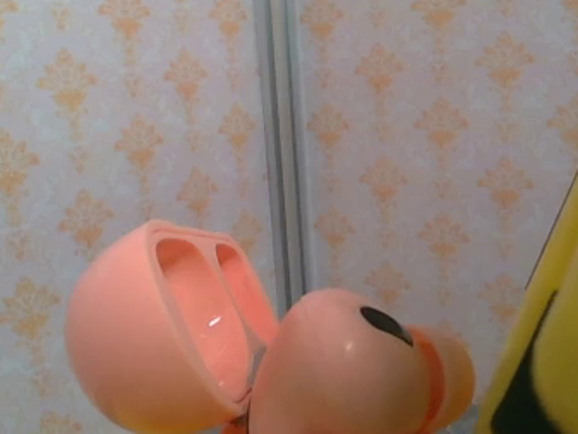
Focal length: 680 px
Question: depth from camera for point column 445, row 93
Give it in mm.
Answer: 703 mm

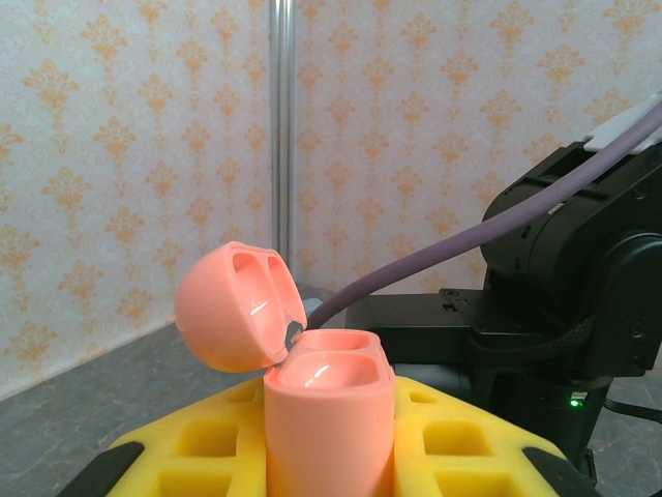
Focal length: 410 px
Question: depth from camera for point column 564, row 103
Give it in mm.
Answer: 582 mm

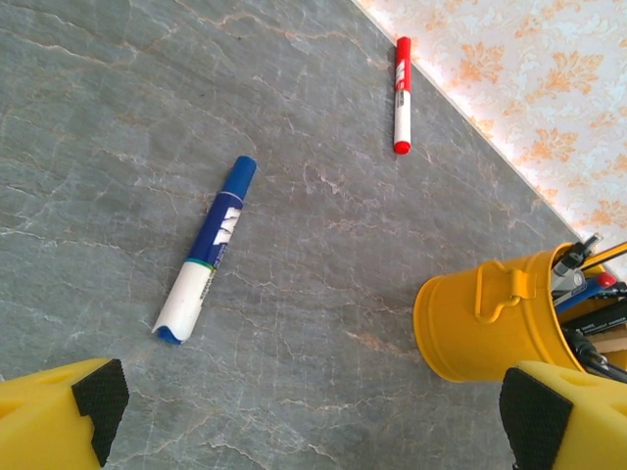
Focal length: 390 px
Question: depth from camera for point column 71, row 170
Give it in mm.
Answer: 218 mm

